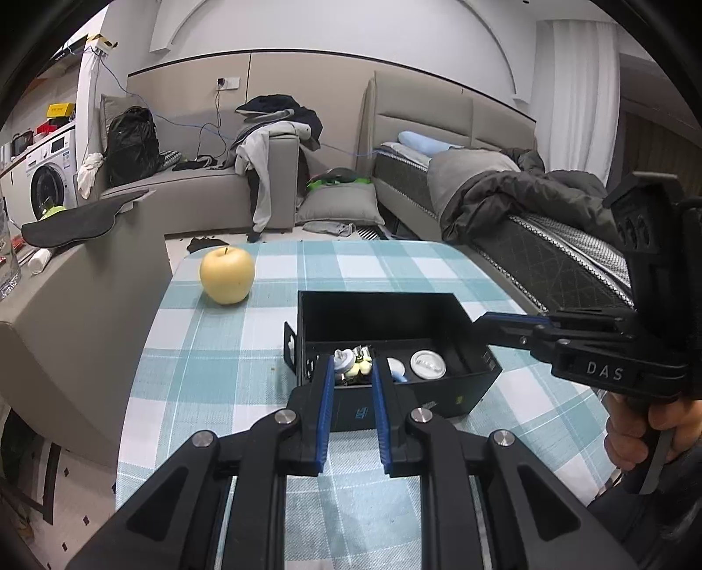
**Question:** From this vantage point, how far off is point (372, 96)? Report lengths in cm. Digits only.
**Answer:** 148.5

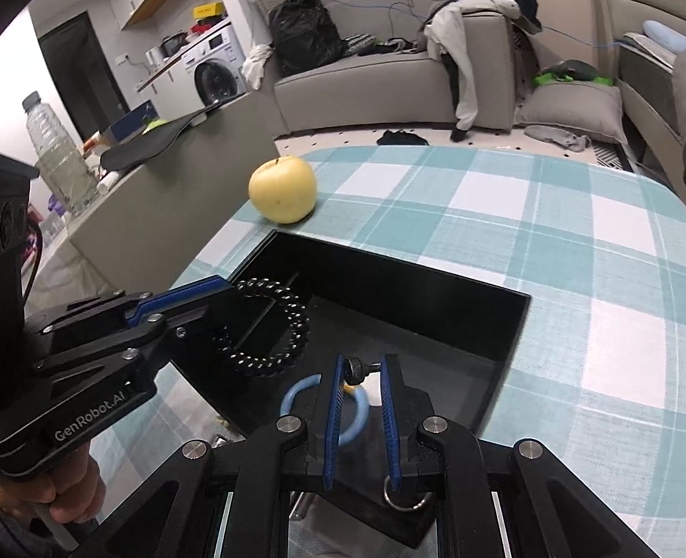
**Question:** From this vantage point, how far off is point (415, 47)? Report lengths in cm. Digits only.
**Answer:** 105.8

